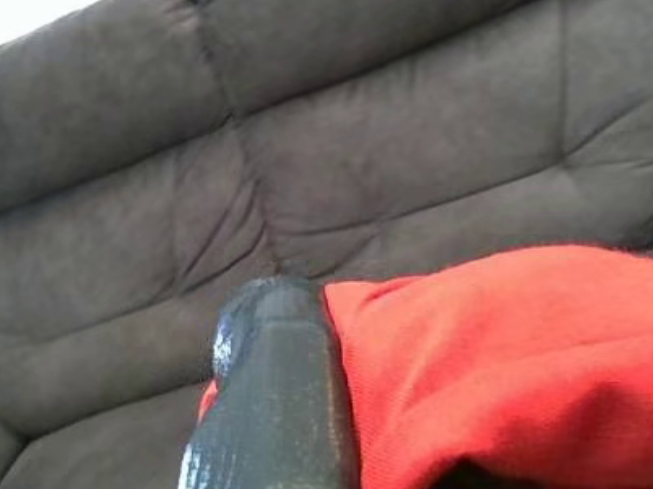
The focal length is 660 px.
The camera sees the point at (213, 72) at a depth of 0.853 m.
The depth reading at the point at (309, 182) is 0.853 m.
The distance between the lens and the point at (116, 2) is 0.849 m.
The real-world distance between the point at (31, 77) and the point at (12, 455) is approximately 0.522 m.
